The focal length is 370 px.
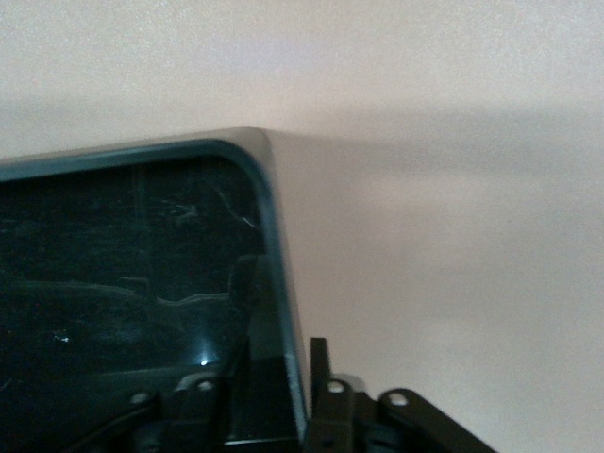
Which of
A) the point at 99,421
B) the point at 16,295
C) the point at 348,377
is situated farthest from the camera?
the point at 348,377

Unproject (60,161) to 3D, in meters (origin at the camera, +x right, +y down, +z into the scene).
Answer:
(-0.090, -0.025, 0.134)

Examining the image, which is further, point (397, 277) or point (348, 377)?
point (348, 377)

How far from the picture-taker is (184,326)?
0.610ft

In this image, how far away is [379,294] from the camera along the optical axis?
0.690 ft

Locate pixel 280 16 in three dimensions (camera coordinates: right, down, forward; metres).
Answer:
(-0.010, -0.092, 0.158)

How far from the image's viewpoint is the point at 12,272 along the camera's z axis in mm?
177

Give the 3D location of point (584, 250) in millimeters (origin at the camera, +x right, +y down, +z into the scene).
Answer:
(156, 13, 201)

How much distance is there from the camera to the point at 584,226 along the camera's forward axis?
196 mm

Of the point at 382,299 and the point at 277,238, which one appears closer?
the point at 277,238

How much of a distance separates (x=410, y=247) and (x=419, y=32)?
10.5 cm

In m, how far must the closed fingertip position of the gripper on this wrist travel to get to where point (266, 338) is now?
0.029

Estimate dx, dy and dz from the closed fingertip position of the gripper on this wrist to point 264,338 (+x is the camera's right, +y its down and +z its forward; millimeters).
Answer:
(-10, -2, 27)

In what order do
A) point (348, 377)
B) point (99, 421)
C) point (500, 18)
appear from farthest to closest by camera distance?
point (348, 377)
point (500, 18)
point (99, 421)

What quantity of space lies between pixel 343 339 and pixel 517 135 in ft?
0.478

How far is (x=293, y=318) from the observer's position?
0.129 m

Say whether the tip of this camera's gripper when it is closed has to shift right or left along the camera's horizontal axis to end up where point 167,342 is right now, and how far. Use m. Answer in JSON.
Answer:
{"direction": "left", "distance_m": 0.060}

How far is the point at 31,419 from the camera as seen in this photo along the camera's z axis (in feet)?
0.659

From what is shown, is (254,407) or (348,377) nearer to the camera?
(254,407)

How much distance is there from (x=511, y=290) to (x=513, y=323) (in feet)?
0.078

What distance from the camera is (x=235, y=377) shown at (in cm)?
13.7

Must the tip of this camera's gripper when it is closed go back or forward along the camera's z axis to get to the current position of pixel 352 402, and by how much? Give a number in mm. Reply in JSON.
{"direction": "back", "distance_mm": 53}

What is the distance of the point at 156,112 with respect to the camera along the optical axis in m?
0.172

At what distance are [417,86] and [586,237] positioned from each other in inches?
5.01

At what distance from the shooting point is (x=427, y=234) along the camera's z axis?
7.74 inches

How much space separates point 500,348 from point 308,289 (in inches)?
5.03

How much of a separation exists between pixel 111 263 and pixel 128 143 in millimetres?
58
